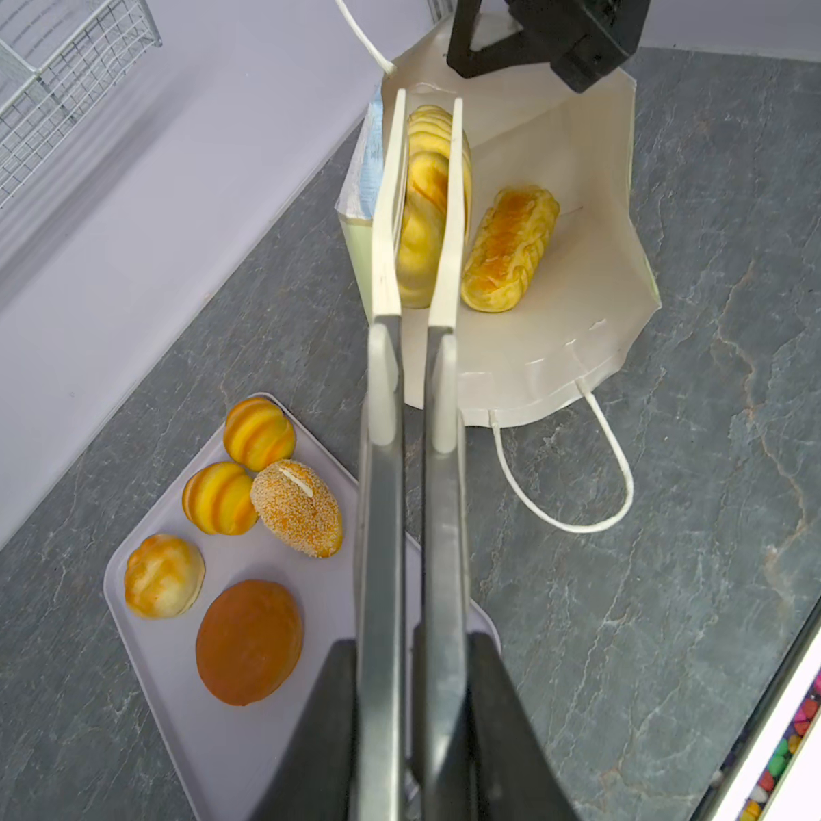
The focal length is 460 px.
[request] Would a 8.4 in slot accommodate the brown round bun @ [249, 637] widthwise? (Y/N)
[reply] Y
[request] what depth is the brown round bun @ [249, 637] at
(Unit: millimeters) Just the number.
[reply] 383
